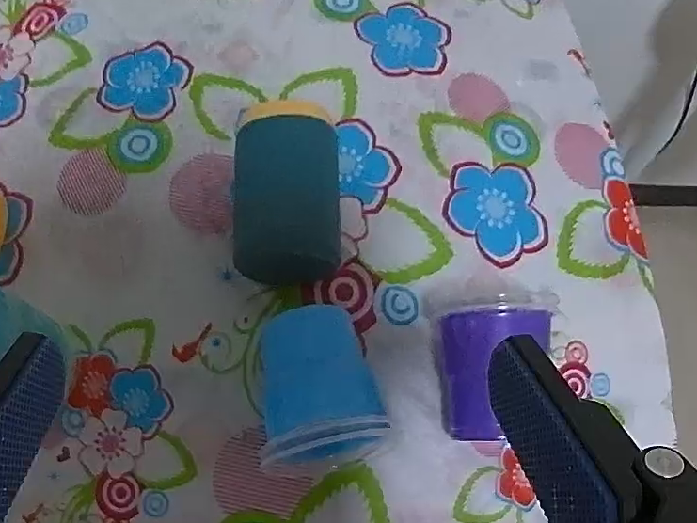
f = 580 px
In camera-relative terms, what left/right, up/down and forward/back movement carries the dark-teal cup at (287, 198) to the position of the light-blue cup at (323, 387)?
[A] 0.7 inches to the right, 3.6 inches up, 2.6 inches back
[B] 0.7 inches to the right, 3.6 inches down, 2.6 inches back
[B] 0.7 inches to the right, 3.6 inches down, 2.6 inches back
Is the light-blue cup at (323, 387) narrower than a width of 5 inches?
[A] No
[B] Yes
[B] Yes
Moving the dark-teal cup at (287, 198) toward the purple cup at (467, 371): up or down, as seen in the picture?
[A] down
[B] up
[A] down
